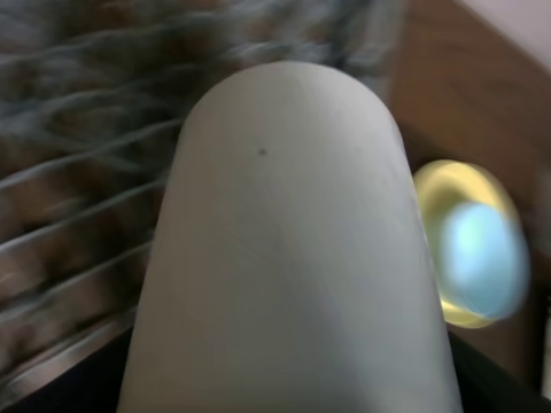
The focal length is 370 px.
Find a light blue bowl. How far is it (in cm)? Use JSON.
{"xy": [483, 264], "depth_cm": 43.8}
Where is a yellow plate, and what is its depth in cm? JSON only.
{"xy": [454, 182], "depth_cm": 42.6}
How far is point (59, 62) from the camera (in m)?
0.259
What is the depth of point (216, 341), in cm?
5.7
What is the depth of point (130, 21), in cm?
28.6
